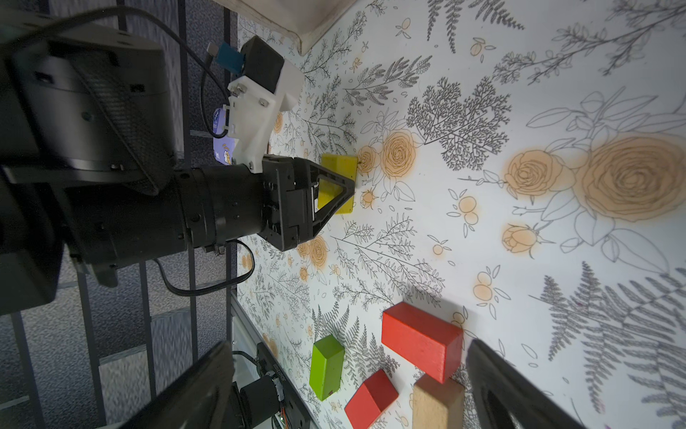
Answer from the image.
Which one's closer to my fingers, the yellow block at [341, 164] or the tan block at [437, 399]? Answer: It's the tan block that's closer.
For this image, determine the depth of the green block at [327, 350]. Measure in millimeters. Roughly is fine. Answer: It's 299 mm away.
how much further does the gripper need to advance to be level with the red block at [418, 335]
Measure in millimeters. Roughly is fine. Answer: The red block at [418, 335]: 67 mm.
Tell me whether the green block at [327, 350] sits left of the fingers. Answer: yes
